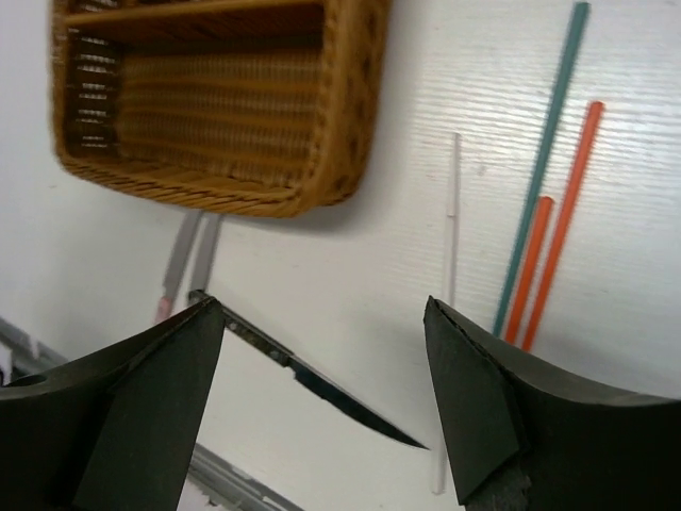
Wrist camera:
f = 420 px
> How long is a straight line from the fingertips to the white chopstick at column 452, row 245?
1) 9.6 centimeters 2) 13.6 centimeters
2
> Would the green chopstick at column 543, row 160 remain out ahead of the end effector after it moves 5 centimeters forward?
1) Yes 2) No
1
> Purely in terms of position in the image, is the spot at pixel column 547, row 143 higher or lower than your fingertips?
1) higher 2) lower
1
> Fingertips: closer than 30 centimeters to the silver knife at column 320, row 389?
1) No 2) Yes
2
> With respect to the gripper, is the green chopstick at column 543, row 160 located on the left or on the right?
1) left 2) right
2
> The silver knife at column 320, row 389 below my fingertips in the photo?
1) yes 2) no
1
